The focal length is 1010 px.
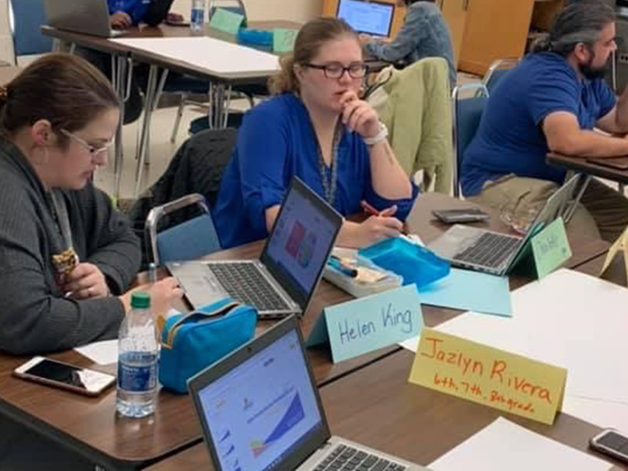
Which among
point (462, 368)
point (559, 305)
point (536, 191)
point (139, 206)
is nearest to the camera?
point (462, 368)

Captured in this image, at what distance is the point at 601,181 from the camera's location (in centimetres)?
365

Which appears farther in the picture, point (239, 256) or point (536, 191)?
point (536, 191)

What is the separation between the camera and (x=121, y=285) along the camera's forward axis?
195cm

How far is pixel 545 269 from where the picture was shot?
7.24ft

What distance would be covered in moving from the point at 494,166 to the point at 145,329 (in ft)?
7.00

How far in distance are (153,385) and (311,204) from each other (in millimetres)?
561

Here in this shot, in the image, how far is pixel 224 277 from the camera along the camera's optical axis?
1969 millimetres

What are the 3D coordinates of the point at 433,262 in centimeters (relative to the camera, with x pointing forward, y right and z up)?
(207, 25, -5)

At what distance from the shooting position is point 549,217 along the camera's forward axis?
7.48ft

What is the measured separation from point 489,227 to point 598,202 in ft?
3.77

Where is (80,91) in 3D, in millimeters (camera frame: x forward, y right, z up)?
(1814, -418, 258)

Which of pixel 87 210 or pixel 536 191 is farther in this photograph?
pixel 536 191

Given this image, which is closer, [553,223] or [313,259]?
[313,259]

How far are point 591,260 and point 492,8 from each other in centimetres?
557

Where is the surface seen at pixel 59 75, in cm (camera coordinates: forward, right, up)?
(182, -46, 29)

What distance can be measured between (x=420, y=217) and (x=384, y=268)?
1.64ft

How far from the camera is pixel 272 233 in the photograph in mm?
2052

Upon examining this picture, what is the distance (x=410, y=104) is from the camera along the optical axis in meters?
3.37

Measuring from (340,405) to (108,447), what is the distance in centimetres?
38

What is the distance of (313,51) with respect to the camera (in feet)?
7.93

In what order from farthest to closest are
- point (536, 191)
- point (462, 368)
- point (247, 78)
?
point (247, 78)
point (536, 191)
point (462, 368)

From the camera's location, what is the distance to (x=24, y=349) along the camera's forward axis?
1.59m
